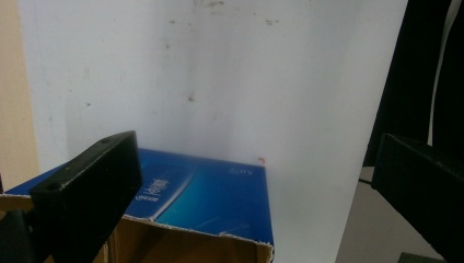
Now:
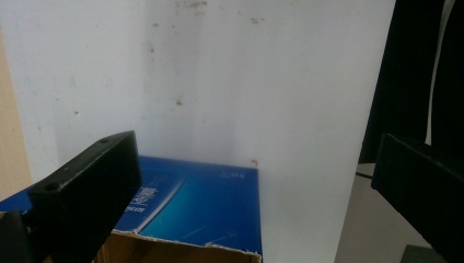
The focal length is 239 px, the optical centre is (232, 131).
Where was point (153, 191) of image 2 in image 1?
[165, 183]
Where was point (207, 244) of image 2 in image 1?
[221, 234]
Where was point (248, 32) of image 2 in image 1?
[263, 33]
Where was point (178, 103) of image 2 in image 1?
[190, 99]
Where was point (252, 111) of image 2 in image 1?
[262, 109]
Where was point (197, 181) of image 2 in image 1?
[207, 175]
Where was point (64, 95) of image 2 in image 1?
[77, 87]
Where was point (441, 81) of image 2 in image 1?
[444, 89]
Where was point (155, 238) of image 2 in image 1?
[171, 226]
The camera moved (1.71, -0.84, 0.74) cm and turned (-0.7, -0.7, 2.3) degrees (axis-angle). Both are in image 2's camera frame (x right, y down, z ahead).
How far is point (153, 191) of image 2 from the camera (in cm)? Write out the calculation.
In image 1: (165, 183)
Lens distortion: small
With the camera's turn undone = (165, 183) rotated by (0.7, 0.7, -2.3) degrees = (170, 182)
Shift in x = 170 - 153 = 17 px
Pixels from centre = 170 - 232 = -62 px
Depth = (focal length · move right - pixels from centre · move ahead) / shift = (239 · 1.71 - (-62) · 0.74) / 17 = (408.69 - (-45.88)) / 17 = 454.57 / 17 = 26.7 cm
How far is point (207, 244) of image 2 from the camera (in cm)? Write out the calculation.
In image 1: (221, 234)
Lens distortion: small
With the camera's turn undone = (221, 234) rotated by (0.7, 0.7, -2.3) degrees = (228, 231)
Shift in x = 228 - 207 = 21 px
Pixels from centre = 228 - 232 = -4 px
Depth = (focal length · move right - pixels from centre · move ahead) / shift = (239 · 1.71 - (-4) · 0.74) / 21 = (408.69 - (-2.96)) / 21 = 411.65 / 21 = 19.6 cm
